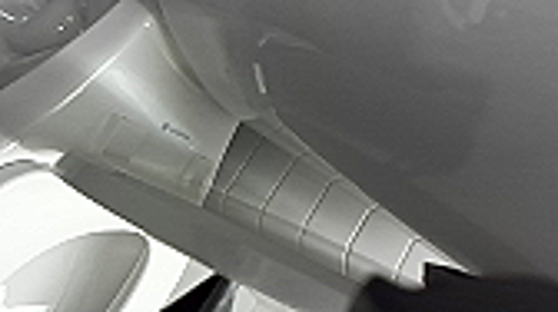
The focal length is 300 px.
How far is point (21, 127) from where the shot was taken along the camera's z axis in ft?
0.749

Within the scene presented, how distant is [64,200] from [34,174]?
0.040 meters

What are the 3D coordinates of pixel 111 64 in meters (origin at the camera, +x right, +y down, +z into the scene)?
(-0.143, -0.087, 0.259)

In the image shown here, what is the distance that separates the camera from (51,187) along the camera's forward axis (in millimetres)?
250

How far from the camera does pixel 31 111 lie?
0.759ft

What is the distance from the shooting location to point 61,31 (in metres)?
0.411

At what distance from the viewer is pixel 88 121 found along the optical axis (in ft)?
0.854

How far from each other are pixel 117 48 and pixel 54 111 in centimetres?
7.4

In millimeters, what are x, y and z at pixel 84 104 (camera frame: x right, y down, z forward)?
(-162, -51, 253)

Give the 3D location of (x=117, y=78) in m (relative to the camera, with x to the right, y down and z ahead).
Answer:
(-0.141, -0.078, 0.268)

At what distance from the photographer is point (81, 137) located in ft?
0.857

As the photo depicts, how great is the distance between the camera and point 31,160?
0.237 m

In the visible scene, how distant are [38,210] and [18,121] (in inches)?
3.01

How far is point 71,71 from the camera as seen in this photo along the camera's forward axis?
244 mm

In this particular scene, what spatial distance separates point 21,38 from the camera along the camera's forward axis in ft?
1.354
